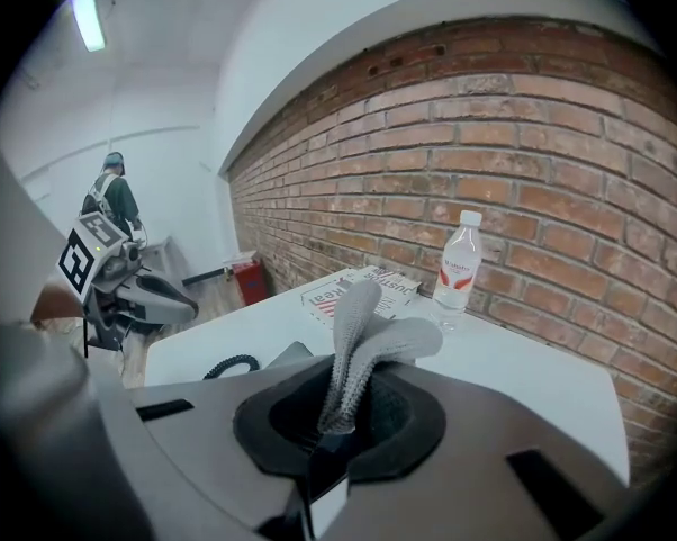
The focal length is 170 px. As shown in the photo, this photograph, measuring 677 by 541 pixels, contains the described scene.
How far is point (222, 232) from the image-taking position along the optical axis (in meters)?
2.17

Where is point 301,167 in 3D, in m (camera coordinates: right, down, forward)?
(-0.161, -0.448, 0.666)

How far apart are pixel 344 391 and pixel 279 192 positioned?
0.99 m

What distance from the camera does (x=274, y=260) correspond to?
1186 millimetres

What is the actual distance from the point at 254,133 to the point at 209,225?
5.738 feet

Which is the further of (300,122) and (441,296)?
(300,122)

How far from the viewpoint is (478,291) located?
312 millimetres

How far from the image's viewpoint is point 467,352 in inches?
9.53

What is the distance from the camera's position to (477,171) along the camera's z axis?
0.825 feet

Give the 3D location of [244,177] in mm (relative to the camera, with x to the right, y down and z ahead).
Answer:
(-854, -843, 1326)

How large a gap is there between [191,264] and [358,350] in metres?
2.89

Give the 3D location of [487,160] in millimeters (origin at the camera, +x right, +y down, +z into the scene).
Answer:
(287, -216, 229)

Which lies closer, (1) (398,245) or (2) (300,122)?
(1) (398,245)

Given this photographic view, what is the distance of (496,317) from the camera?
11.34 inches

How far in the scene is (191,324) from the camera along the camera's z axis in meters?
1.35

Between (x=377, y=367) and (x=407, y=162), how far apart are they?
1.445ft

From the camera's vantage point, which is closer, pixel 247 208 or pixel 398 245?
pixel 398 245

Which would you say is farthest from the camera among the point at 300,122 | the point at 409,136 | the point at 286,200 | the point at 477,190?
the point at 286,200

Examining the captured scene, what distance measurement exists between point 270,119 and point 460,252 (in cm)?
116.1

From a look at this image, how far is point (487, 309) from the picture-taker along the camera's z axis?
11.89 inches

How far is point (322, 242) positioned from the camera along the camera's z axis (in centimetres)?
69.4

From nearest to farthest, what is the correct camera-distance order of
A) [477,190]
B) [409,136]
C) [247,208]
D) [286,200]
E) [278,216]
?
[477,190], [409,136], [286,200], [278,216], [247,208]

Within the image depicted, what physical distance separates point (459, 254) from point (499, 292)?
18.0cm
